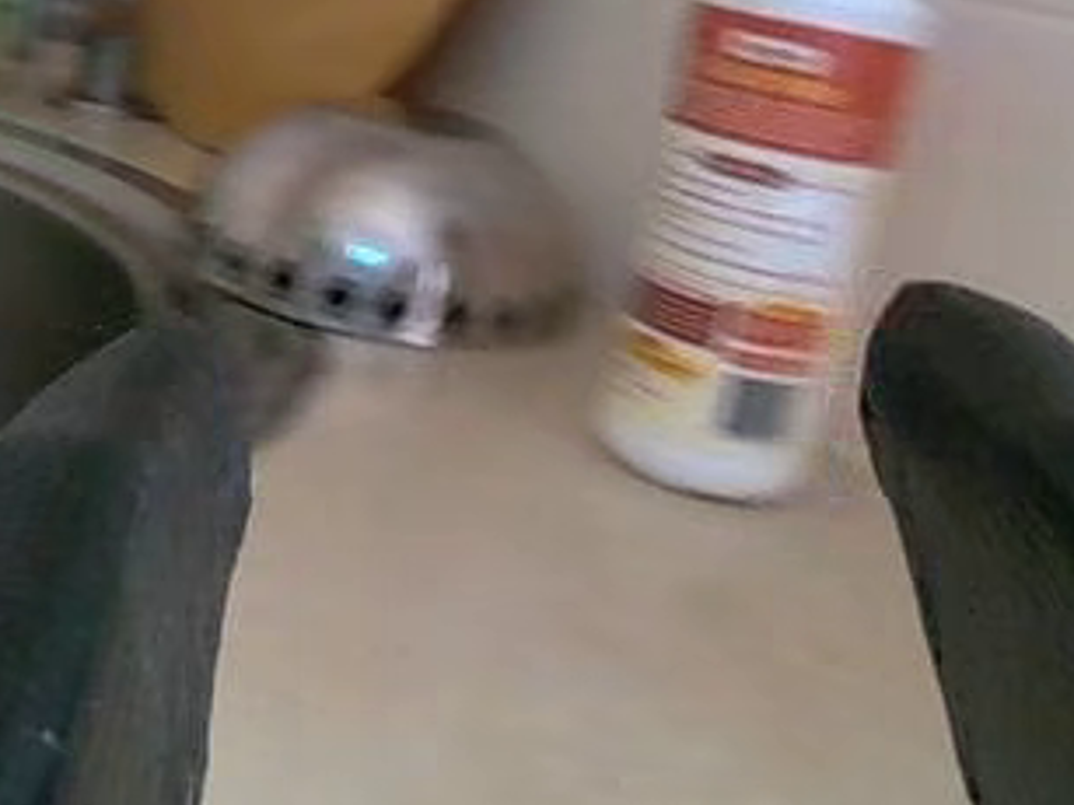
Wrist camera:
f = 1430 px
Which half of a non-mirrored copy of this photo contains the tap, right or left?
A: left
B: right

A

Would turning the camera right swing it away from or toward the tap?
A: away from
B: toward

A

